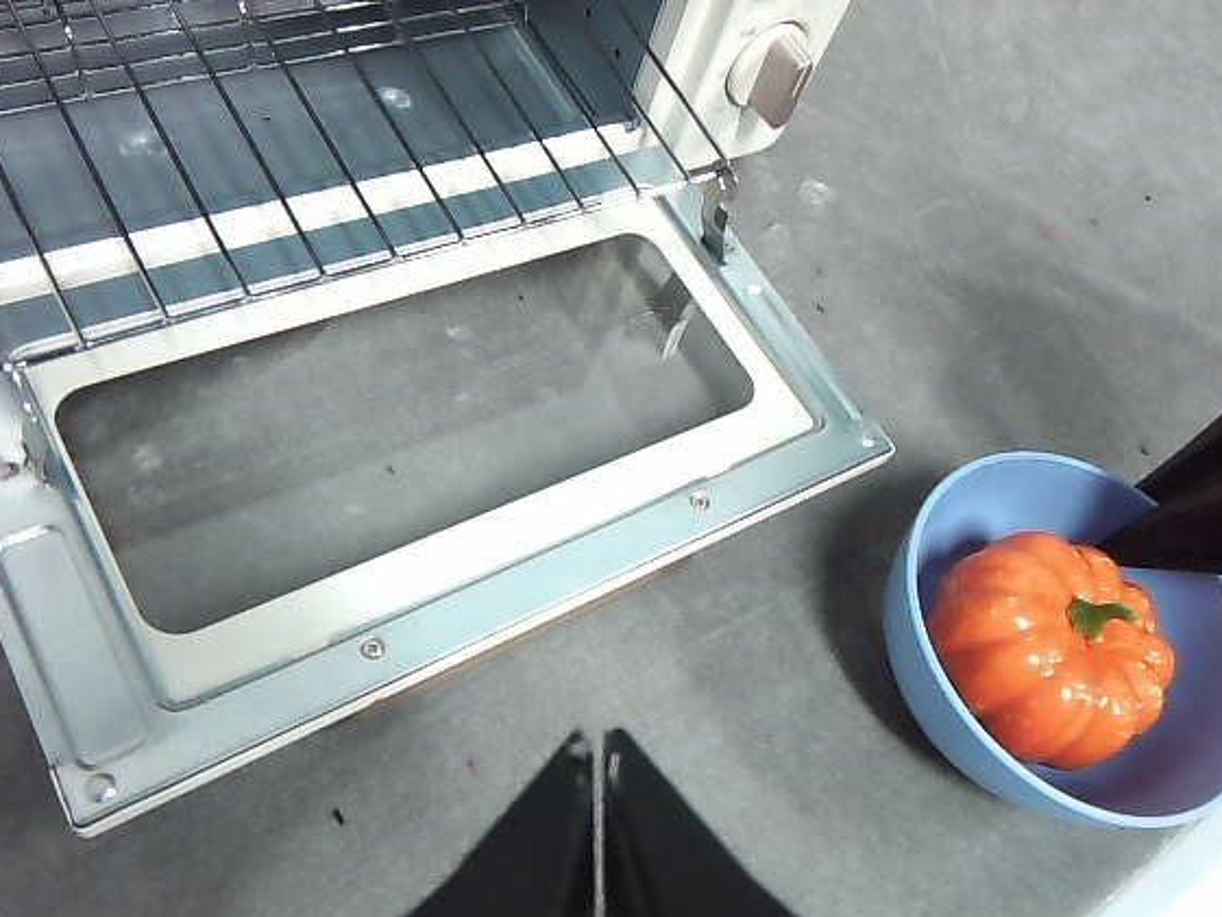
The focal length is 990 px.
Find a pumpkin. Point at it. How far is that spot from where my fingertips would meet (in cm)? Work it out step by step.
Where the fingertips would meet: pixel (608, 761), depth ≈ 12.3 cm
Pumpkin: pixel (1055, 654), depth ≈ 32.8 cm
Forward = object depth - fingertip depth = 32.8 - 12.3 = 20.5 cm
Right of the fingertips ≈ 14.9 cm
Down from the fingertips ≈ 1.4 cm
Distance = √(forward² + right² + down²) = √(20.5² + 14.9² + 1.4²) = 25.4 cm
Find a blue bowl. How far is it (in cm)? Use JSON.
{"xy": [1181, 767], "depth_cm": 34.1}
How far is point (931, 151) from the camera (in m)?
0.53
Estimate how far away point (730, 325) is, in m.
0.39
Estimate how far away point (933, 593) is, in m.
0.38
